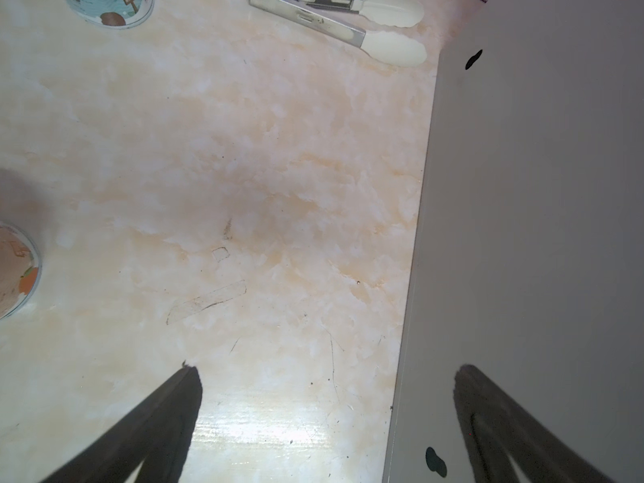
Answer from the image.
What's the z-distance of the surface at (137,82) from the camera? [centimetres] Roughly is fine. 25
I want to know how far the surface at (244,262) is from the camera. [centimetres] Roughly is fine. 26
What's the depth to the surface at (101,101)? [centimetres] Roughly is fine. 24
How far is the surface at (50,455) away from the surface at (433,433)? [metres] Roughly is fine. 0.29
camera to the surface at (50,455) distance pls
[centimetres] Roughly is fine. 20
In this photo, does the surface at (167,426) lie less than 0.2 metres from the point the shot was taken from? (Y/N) Y.
